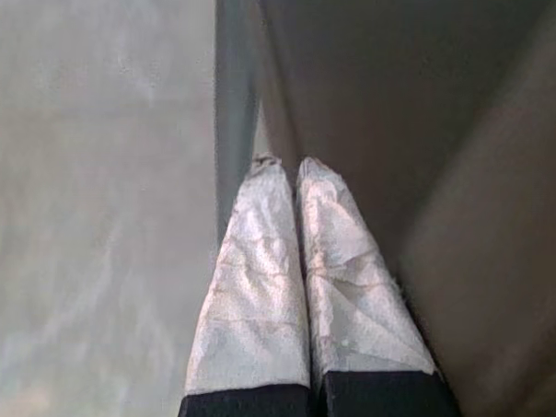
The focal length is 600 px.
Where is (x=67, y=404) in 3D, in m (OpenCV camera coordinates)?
(-0.251, 0.234, 0.693)

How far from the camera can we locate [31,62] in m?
1.00

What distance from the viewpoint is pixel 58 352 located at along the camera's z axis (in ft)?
2.38

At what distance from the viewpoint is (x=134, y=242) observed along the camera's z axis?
81.9 centimetres

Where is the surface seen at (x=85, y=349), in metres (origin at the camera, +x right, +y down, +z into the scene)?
(-0.242, 0.177, 0.731)

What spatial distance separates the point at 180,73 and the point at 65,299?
1.421 ft

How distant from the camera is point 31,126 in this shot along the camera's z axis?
91.9 cm

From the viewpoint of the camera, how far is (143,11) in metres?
1.08

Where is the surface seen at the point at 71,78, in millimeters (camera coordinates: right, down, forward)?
(-347, -218, 980)

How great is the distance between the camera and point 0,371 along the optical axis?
707mm

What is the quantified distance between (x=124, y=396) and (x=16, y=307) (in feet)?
0.63

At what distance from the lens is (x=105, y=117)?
3.080 feet

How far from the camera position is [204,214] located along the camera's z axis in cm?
84.7

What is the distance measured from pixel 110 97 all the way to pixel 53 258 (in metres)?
0.30

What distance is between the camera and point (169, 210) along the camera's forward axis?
2.790 feet
